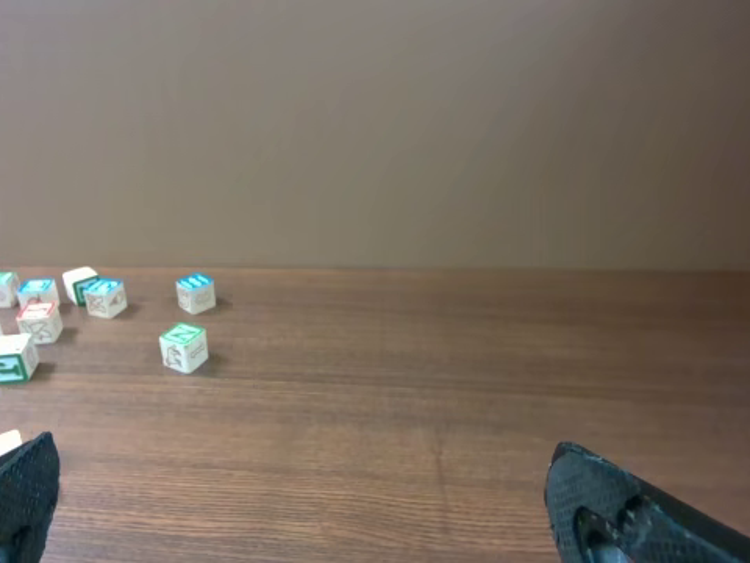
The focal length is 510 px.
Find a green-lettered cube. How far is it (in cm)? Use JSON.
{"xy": [11, 357], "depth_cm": 41.7}
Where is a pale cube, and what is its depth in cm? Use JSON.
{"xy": [185, 341], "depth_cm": 42.6}
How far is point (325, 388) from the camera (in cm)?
40.9
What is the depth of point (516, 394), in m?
0.395
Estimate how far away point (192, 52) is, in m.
0.539
